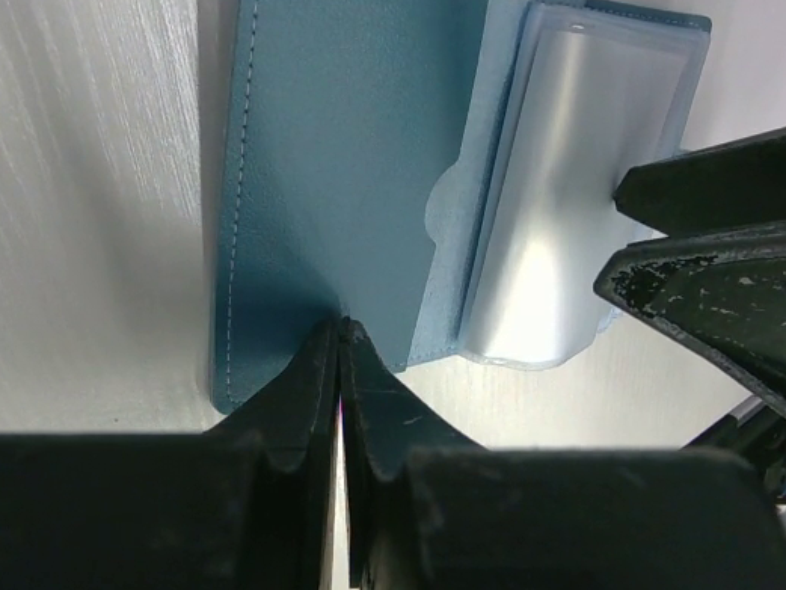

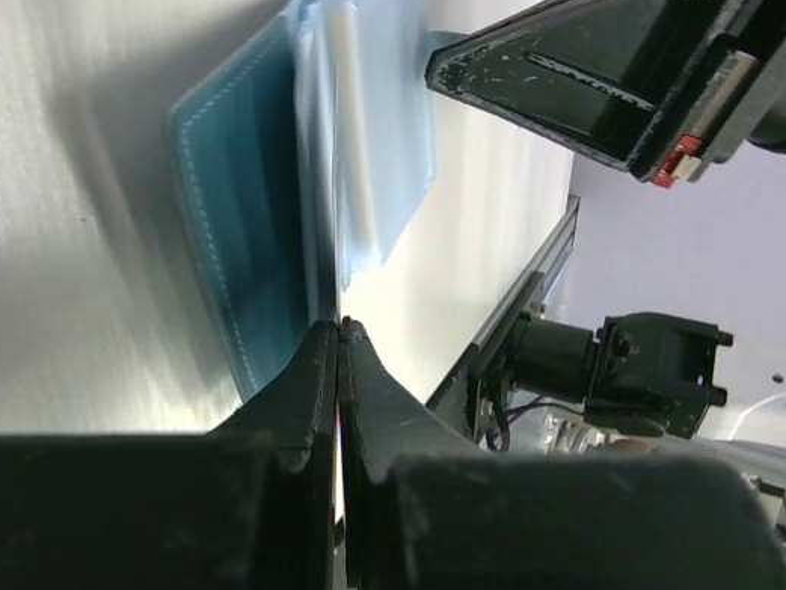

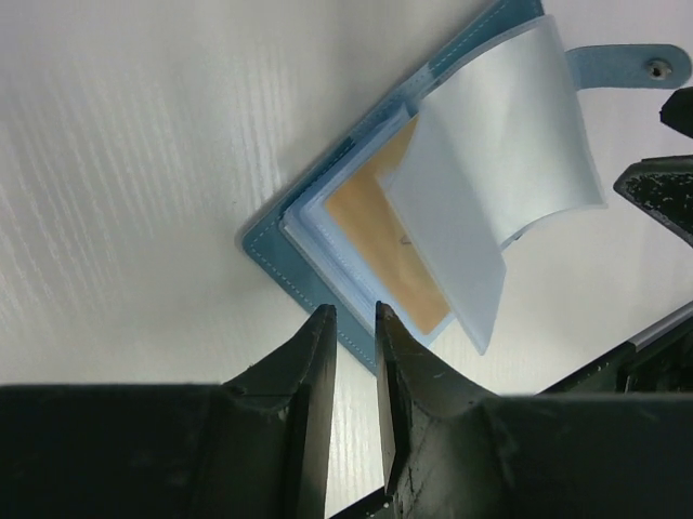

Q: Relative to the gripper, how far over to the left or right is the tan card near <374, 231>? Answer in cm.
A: Best guess: 0.7 centimeters right.
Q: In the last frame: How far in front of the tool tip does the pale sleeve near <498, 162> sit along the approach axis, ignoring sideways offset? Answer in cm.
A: Something like 7.5 centimeters.
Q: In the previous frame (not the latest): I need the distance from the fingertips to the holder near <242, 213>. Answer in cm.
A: My estimate: 3.9 centimeters.
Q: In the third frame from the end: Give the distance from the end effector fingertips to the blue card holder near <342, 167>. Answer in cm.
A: approx 4.3 centimeters
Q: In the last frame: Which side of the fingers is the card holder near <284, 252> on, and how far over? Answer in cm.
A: It's 2.6 centimeters left.
